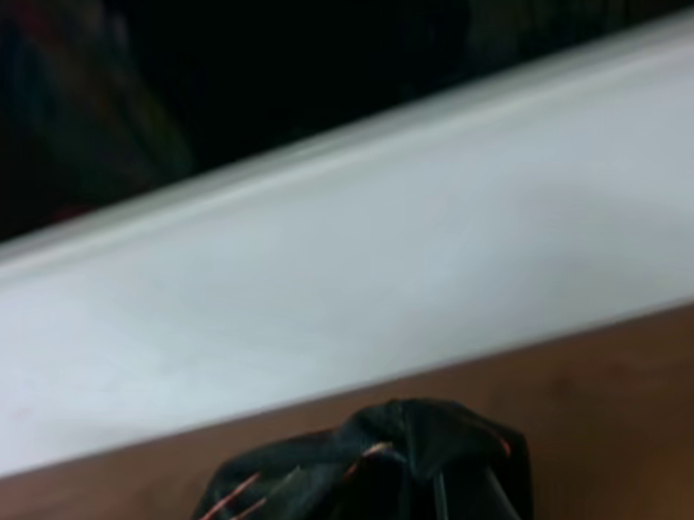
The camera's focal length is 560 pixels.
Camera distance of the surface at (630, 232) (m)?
It's roughly 0.627 meters from the lens.
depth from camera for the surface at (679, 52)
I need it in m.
Close to 0.487 meters.
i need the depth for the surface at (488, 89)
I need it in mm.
Roughly 559 millimeters.
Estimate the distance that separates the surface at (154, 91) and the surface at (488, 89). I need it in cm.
About 35.0 centimeters apart.
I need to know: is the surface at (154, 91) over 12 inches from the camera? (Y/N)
Y
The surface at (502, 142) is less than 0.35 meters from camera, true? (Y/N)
N
